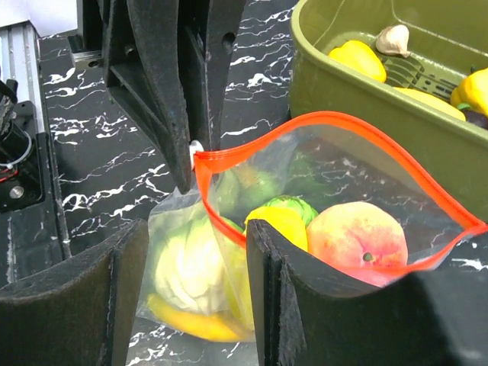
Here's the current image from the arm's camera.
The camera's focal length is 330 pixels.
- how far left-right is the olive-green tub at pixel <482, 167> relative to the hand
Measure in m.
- Estimate: 0.292 m right.
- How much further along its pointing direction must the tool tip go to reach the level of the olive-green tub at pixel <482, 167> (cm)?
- Looks like 14.7 cm.
